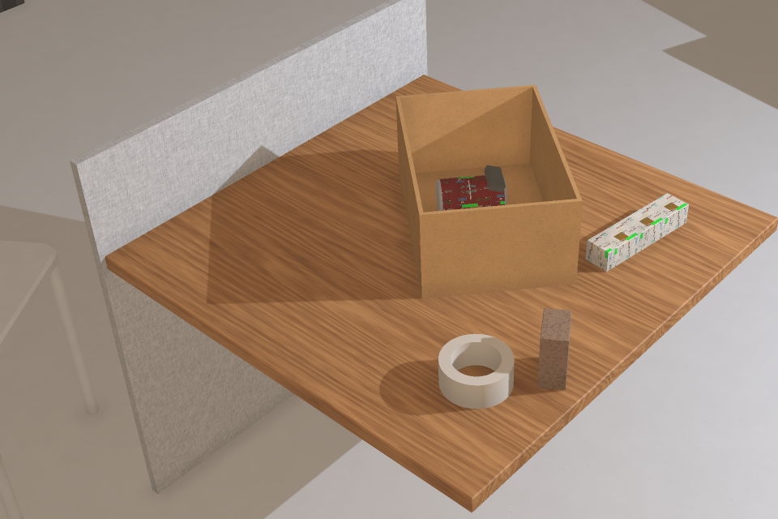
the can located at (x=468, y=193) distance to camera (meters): 2.0
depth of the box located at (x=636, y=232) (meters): 1.9
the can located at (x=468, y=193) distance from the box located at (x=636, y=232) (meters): 0.3
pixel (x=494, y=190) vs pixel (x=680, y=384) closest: pixel (x=494, y=190)
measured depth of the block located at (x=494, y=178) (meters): 2.0
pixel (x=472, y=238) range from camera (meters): 1.8
